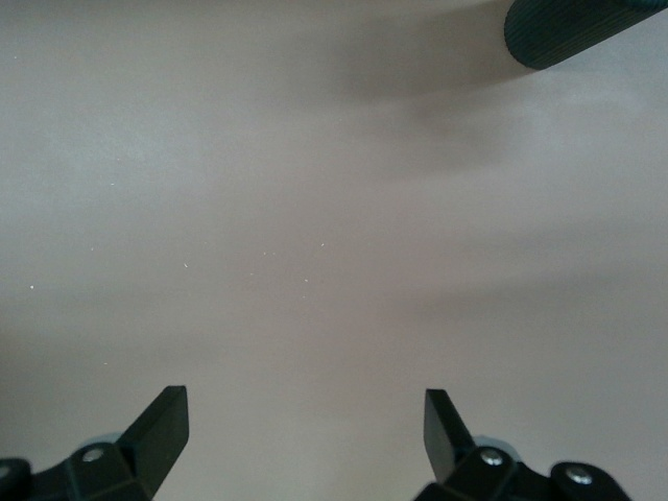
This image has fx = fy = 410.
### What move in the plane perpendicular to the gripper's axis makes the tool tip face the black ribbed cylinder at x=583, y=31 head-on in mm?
253 millimeters to the right / 246 millimeters up.

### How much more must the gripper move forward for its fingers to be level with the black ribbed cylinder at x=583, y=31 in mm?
Around 251 millimeters.

